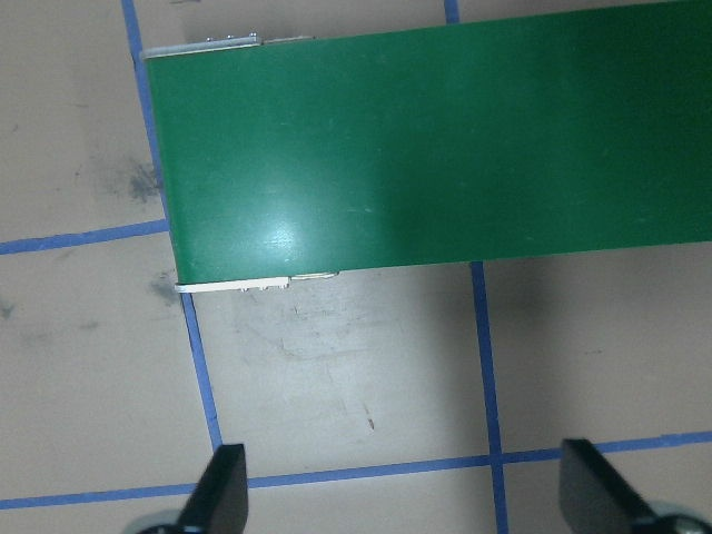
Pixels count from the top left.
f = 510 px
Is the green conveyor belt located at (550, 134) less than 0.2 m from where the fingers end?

no

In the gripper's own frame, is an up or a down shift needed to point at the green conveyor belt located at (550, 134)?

up

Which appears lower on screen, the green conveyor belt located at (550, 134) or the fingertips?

the fingertips

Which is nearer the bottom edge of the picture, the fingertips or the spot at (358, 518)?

the spot at (358, 518)

